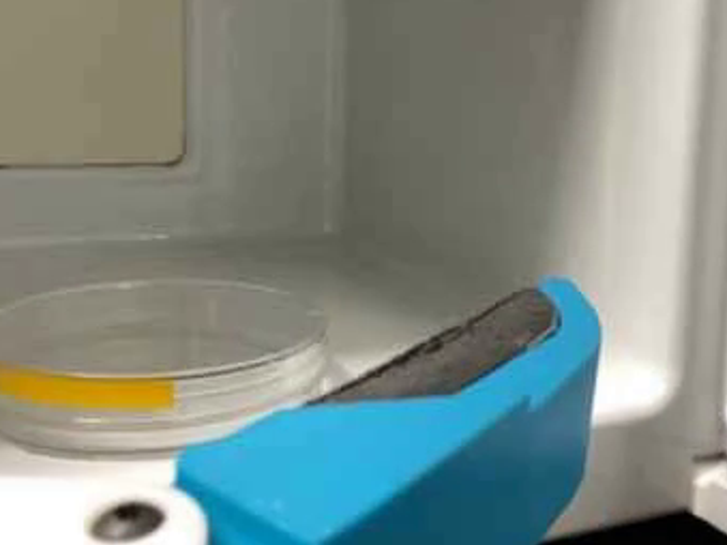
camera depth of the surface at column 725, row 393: 26.0cm.
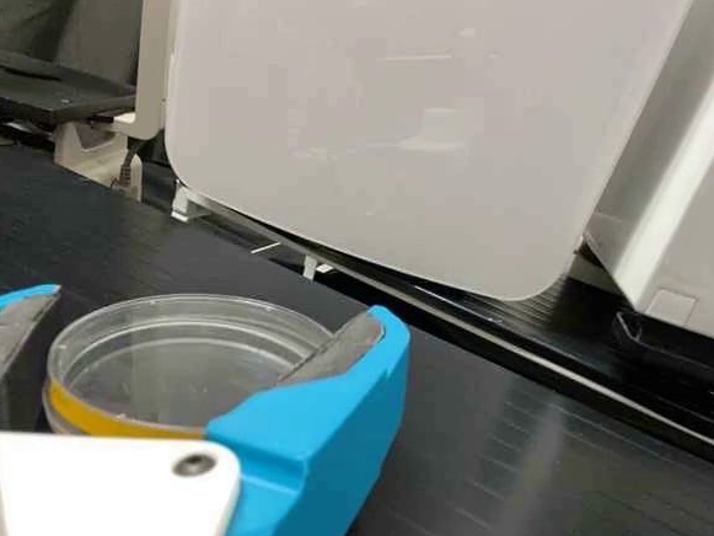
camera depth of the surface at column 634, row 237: 27.5cm.
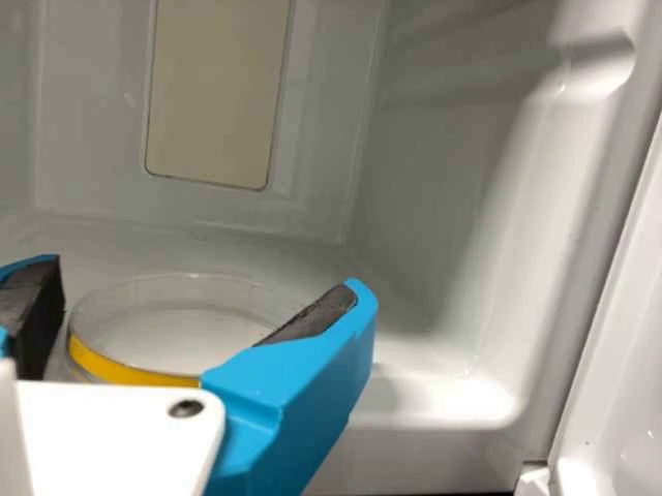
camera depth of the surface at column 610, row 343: 15.0cm.
